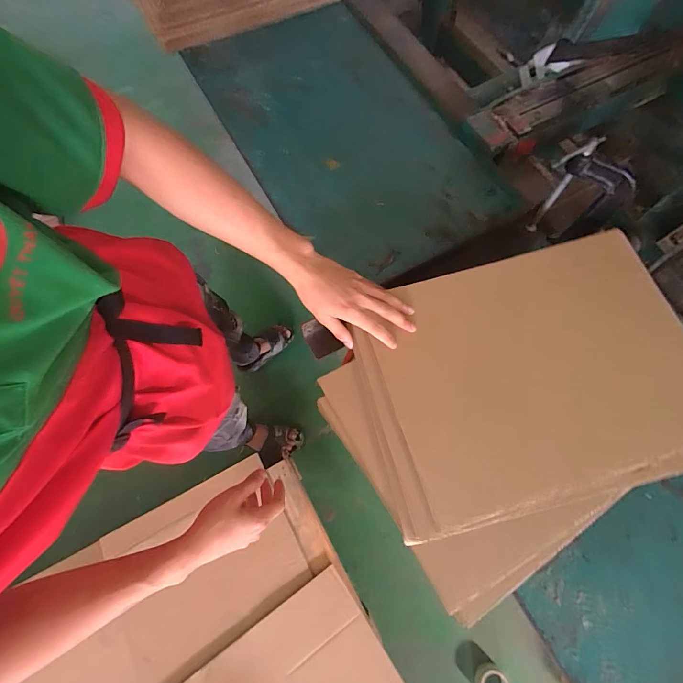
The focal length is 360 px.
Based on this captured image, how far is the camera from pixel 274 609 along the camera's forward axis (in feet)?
3.377

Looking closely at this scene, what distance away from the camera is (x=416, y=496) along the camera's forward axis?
0.437 m

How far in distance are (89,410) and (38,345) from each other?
108mm

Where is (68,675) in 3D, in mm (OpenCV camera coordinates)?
(-790, 968, 1031)

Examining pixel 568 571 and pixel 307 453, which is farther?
pixel 307 453

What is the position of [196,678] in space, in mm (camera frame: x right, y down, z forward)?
(-399, 930, 982)

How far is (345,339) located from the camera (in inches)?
19.82

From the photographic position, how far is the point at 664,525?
0.510 m

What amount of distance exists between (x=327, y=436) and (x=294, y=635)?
58.2 centimetres

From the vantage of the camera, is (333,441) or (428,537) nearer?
(428,537)

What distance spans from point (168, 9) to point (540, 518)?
1151 millimetres

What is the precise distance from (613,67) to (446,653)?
165.8cm

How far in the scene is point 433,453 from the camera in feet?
1.516

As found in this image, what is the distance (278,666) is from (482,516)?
935mm

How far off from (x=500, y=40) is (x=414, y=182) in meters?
1.999

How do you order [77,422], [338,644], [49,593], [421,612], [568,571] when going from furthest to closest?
1. [421,612]
2. [338,644]
3. [568,571]
4. [49,593]
5. [77,422]

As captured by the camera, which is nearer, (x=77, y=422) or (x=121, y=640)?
(x=77, y=422)

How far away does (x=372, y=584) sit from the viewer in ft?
3.921

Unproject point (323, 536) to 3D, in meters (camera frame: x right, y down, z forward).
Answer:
(-0.056, 0.605, 1.102)

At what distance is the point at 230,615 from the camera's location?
3.427ft

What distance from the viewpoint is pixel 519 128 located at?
29.63 inches

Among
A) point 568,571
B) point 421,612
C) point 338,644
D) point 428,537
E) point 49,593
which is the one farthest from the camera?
point 421,612

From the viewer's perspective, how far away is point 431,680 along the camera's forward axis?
1109 millimetres
